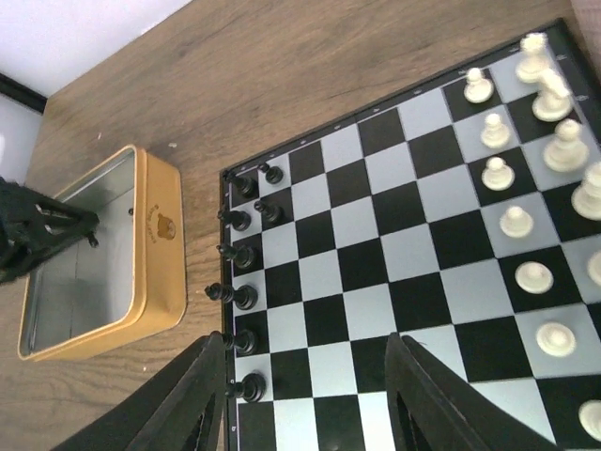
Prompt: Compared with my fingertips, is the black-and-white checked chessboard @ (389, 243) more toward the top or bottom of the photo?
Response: Top.

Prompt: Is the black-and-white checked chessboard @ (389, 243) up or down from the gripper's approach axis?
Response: Down.

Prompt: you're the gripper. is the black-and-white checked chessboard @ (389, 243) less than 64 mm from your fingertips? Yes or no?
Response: No

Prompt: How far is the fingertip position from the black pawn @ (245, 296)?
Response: Approximately 0.188 m.

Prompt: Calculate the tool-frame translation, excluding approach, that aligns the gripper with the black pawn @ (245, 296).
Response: 0.044 m left, then 0.094 m down.

